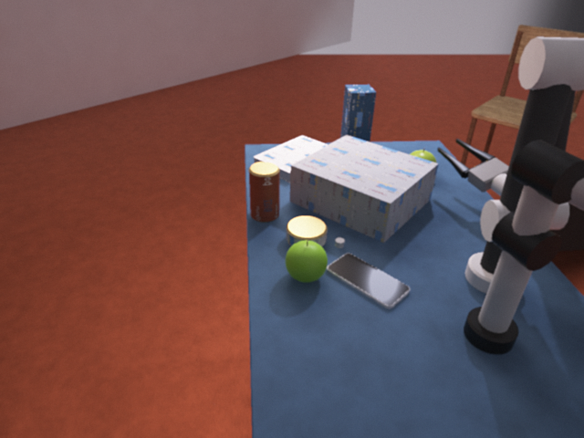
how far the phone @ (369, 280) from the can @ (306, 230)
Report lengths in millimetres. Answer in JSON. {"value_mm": 168}
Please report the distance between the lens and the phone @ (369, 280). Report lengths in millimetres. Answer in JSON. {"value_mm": 817}
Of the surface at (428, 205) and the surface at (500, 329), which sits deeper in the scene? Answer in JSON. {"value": "surface at (428, 205)"}
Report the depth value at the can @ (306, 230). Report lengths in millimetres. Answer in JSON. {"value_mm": 901}
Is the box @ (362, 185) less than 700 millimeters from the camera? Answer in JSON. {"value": false}
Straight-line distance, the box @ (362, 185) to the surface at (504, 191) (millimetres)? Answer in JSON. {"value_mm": 286}
